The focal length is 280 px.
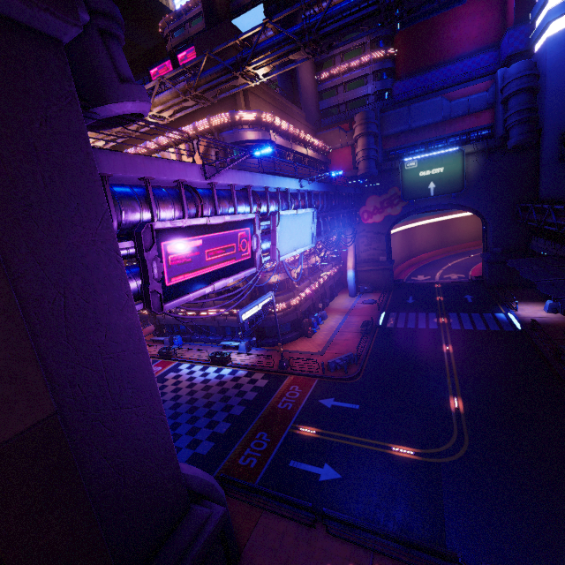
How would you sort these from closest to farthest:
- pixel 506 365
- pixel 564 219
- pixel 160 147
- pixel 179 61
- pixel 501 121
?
pixel 506 365
pixel 564 219
pixel 160 147
pixel 501 121
pixel 179 61

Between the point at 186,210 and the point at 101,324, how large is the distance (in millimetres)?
5846

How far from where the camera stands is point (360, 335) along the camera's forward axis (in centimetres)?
3003

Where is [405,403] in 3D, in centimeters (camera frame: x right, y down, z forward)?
(834, 816, 1912)

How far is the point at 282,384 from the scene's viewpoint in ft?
77.3

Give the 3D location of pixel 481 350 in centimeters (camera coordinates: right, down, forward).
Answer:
(1691, 574, 2400)

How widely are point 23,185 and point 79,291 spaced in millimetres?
2353

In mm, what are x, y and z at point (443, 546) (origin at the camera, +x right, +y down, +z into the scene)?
(6269, 10254, 10992)

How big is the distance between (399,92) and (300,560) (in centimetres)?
5710

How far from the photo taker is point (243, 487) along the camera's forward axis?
44.5 feet

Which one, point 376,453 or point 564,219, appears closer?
point 376,453

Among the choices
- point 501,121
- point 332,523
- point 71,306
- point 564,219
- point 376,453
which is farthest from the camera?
point 501,121

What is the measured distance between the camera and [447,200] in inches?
1508

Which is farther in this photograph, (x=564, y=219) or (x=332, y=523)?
(x=564, y=219)

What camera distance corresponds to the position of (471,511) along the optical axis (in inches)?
473

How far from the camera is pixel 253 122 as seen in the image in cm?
2639

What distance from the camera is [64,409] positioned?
6082 millimetres

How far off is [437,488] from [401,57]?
186ft

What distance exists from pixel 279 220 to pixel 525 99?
33.4 m

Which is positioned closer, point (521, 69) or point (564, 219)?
point (564, 219)

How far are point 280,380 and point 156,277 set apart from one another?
1743 centimetres

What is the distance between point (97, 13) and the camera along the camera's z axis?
25.3ft

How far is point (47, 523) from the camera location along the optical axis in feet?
15.7
